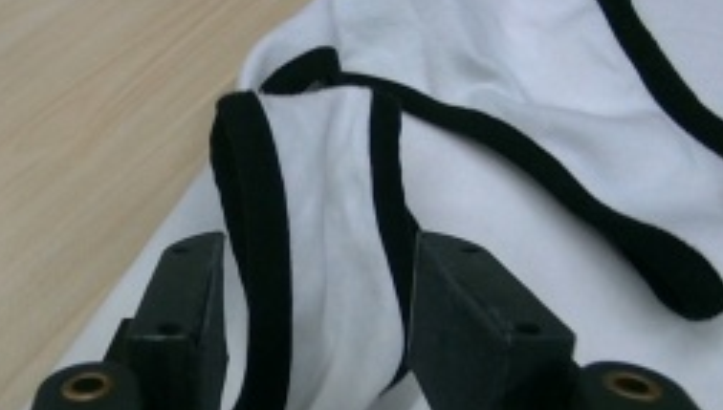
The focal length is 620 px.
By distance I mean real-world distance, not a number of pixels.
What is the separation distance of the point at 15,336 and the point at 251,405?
0.073m

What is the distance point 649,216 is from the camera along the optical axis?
183 millimetres

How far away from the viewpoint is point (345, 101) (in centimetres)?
20.0

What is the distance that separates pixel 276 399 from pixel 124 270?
0.064 metres

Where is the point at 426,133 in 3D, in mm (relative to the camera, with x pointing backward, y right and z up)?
(-205, 20, 23)

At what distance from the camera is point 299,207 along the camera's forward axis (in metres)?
0.174

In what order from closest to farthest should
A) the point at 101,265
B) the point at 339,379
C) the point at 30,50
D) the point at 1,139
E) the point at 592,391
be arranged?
the point at 592,391, the point at 339,379, the point at 101,265, the point at 1,139, the point at 30,50

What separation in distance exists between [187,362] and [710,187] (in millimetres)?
173

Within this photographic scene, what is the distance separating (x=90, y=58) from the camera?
8.88 inches

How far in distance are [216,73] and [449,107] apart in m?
0.082

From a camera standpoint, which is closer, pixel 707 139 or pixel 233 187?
pixel 233 187

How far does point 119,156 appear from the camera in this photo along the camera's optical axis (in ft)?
0.642

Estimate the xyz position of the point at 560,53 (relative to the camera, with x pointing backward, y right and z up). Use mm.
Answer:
(-228, 67, 52)

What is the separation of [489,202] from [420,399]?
65 mm

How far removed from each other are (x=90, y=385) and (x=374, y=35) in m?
0.178

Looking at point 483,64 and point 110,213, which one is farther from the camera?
point 483,64

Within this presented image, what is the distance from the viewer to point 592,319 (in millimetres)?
167

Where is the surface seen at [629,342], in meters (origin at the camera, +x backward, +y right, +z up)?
(-0.164, 0.066, -0.034)

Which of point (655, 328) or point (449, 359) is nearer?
point (449, 359)

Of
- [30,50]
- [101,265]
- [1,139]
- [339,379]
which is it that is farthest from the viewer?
[30,50]

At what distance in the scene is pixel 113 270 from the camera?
16.9 cm

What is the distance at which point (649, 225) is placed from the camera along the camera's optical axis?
173 mm

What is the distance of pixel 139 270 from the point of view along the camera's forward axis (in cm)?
16.8
